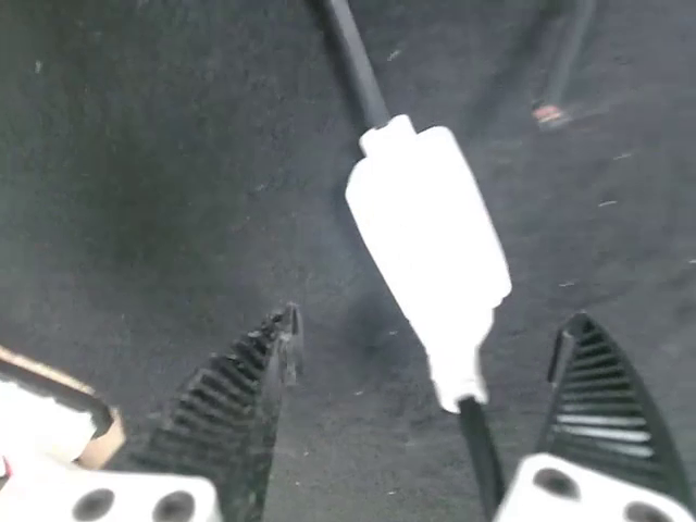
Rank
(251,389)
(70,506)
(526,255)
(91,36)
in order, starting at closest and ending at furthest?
(70,506) < (251,389) < (91,36) < (526,255)

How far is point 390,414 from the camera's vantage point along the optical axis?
0.631ft

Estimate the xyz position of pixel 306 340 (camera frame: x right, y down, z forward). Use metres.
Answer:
(-0.013, 0.031, 0.177)

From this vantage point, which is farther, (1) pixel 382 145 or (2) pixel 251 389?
(1) pixel 382 145

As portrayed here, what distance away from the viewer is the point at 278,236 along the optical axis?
0.512 ft

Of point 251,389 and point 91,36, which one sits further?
point 91,36

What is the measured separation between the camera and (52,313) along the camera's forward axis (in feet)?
0.583

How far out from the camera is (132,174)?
14.9cm

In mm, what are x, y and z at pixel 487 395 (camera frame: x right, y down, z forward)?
(54, 52, 184)

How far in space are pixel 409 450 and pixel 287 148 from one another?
0.133m

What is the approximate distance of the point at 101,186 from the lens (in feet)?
0.497

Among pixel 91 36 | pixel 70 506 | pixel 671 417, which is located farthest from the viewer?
pixel 671 417

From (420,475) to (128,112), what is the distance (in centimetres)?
17.7

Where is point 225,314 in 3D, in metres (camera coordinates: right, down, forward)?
(-0.041, 0.021, 0.173)

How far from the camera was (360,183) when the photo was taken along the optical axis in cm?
14.0

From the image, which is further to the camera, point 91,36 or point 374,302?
point 374,302

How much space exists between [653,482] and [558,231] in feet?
0.284

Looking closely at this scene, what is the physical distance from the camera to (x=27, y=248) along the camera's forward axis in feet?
0.540

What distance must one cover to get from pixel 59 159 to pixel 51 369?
0.088 m

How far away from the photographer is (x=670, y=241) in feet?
0.485

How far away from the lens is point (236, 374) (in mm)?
102

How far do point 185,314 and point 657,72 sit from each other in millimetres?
158
